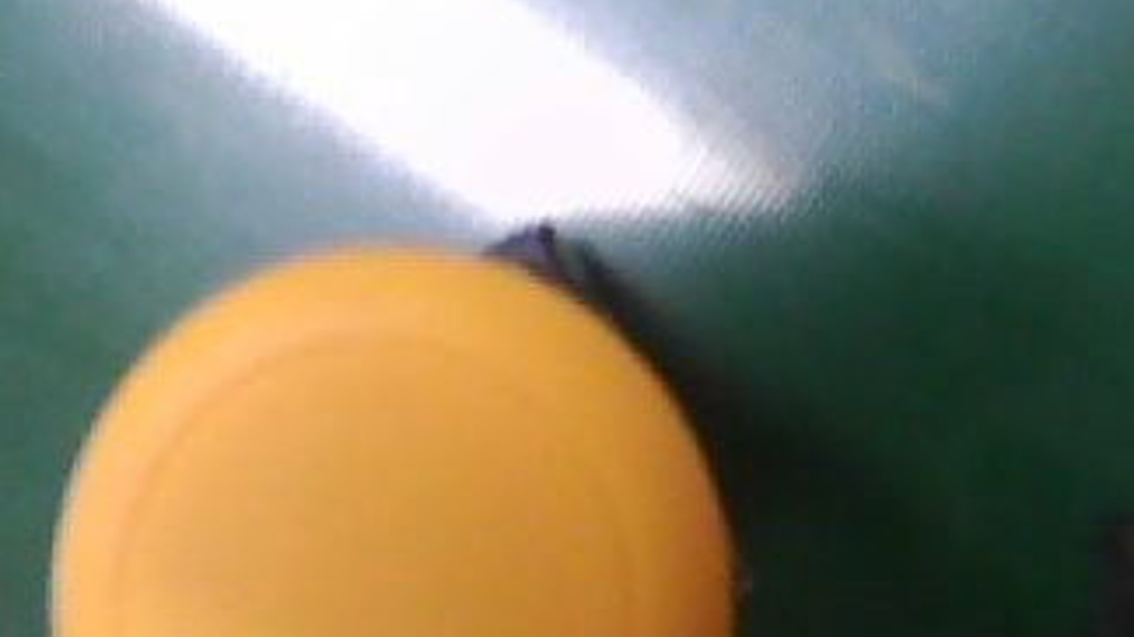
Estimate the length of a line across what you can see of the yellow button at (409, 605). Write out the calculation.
Real span ≈ 4.1 cm
Edges: (54, 605), (736, 605)
Apparent span = 736 - 54 = 682 px
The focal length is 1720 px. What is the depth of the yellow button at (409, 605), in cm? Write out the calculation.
Distance from the camera = focal length × real span / apparent span = 1720 × 4.1 / 682 = 10.3 cm
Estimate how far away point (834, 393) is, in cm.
16.6
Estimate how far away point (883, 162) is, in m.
0.166
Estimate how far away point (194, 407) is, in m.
0.103
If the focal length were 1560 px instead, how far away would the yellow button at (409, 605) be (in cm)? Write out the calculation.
Distance from the camera = focal length × real span / apparent span = 1560 × 4.1 / 682 = 9.4 cm
